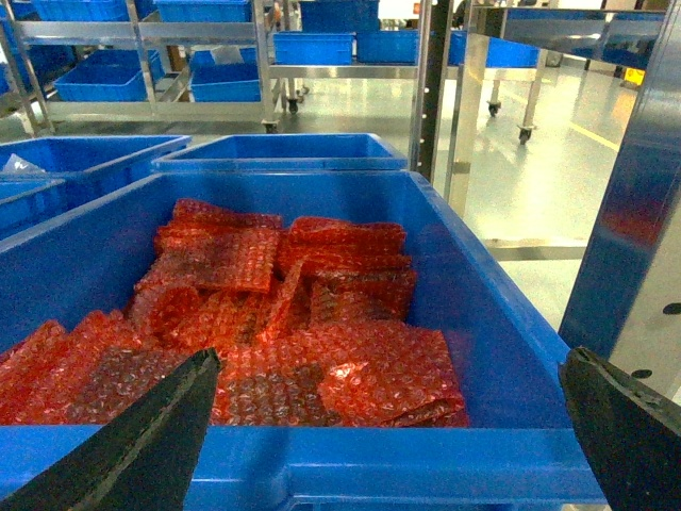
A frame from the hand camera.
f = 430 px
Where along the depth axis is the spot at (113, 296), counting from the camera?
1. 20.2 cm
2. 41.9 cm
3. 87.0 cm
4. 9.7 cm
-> 2.
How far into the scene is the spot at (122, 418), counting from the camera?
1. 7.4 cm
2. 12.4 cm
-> 1.
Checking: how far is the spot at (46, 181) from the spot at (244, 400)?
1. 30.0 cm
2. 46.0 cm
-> 2.
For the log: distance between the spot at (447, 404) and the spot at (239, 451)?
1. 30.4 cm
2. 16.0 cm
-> 2.
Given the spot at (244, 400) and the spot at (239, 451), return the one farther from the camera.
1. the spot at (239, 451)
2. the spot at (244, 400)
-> 2.
